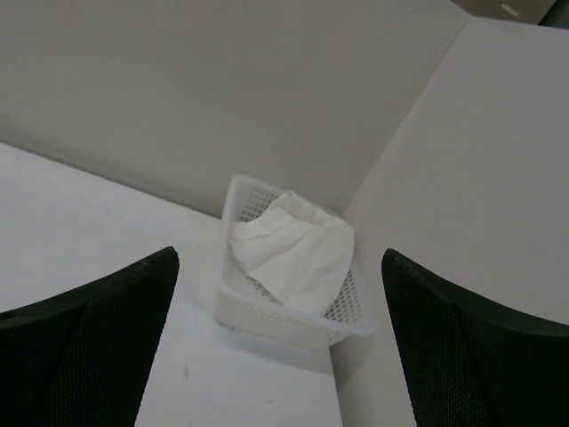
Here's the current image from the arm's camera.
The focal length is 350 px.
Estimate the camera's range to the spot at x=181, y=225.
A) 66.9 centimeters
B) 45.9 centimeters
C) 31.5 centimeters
A) 66.9 centimeters
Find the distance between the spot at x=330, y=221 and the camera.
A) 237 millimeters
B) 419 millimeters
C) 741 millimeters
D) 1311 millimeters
C) 741 millimeters
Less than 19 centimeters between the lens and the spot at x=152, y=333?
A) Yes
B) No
A) Yes
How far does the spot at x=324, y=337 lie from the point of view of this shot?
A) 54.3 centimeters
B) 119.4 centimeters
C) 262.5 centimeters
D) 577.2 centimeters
A) 54.3 centimeters
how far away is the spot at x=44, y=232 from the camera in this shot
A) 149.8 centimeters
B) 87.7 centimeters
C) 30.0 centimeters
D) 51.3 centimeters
D) 51.3 centimeters
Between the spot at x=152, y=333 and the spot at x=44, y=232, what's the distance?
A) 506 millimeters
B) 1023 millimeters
A) 506 millimeters
